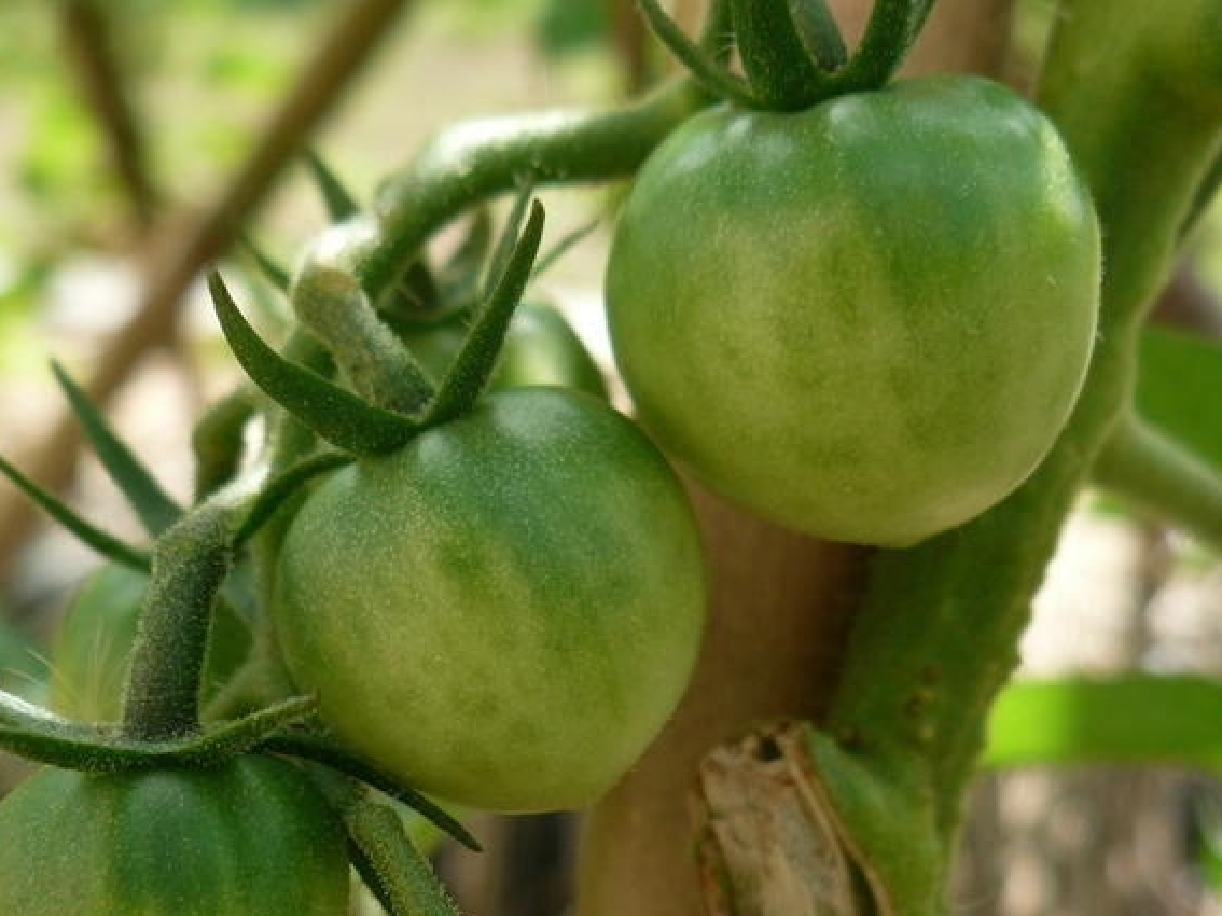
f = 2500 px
(1) the green tomato at column 858, row 307, width
Use centimetres. Tell me briefly.
Solution: Around 3.8 cm, I'd say.
(2) Tell me the distance from the viewpoint to the tomato calyx at column 365, row 414. Use centimetres. Tell me briefly.
Solution: 19.4 cm from the camera.
(3) depth from camera for the green tomato at column 858, row 307
Use centimetres. Tell me briefly.
Solution: I'd say 18.9 cm.
